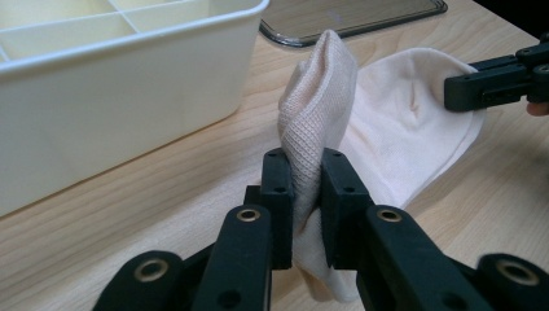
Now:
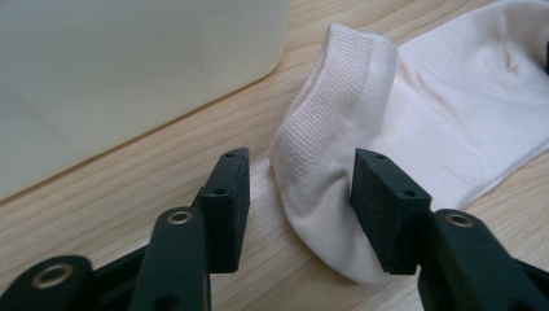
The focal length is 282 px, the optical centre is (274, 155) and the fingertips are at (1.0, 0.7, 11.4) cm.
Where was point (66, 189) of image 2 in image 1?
[59, 207]
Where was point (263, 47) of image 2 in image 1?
[228, 96]
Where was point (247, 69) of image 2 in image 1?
[215, 111]
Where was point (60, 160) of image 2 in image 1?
[58, 181]
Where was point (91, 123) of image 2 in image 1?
[90, 152]
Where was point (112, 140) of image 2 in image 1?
[102, 165]
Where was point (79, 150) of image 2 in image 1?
[75, 173]
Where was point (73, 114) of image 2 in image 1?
[79, 145]
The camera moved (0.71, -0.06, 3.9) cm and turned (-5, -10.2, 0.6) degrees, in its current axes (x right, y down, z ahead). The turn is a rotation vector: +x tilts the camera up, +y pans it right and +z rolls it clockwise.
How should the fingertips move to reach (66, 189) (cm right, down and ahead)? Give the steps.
In image 1: (59, 207)
Lens distortion: small
Without the rotation = (59, 207) rotated by (5, 10.2, -0.6) degrees = (132, 179)
Parallax in x = 132 − 66 = 66 px
Pixels from centre = 132 − 274 = -142 px
Depth = (focal length × move right − pixels from centre × move ahead) / parallax = (282 × 0.71 − (-142) × 3.9) / 66 = (200.22 − (-553.8)) / 66 = 754.02 / 66 = 11.4 cm
Right of the camera = (x − centre x) × depth / focal length = (66 − 274) × 11.4 / 282 = -8.4 cm
Down from the camera = (y − centre y) × depth / focal length = (189 − 155) × 11.4 / 282 = 1.4 cm
From the fingertips = (right, down, depth) − fingertips = (-8.4, 1.4, 11.4) − (1.0, 0.7, 11.4) = (-9.4, 0.7, 0.0) cm
Would the fingertips close on that exact spot? no
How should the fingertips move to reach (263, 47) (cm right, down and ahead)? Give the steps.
In image 1: (228, 96)
Lens distortion: small
Without the rotation = (228, 96) rotated by (5, 10.2, -0.6) degrees = (277, 71)
Parallax in y = 71 − 47 = 24 px
Pixels from centre = 71 − 155 = -84 px
Depth = (focal length × move down − pixels from centre × move ahead) / parallax = (282 × (-0.06) − (-84) × 3.9) / 24 = (-16.92 − (-327.6)) / 24 = 310.68 / 24 = 12.9 cm
Right of the camera = (x − centre x) × depth / focal length = (263 − 274) × 12.9 / 282 = -0.5 cm
Down from the camera = (y − centre y) × depth / focal length = (47 − 155) × 12.9 / 282 = -4.9 cm
From the fingertips = (right, down, depth) − fingertips = (-0.5, -4.9, 12.9) − (1.0, 0.7, 11.4) = (-1.5, -5.6, 1.5) cm
Would the fingertips close on that exact spot? no
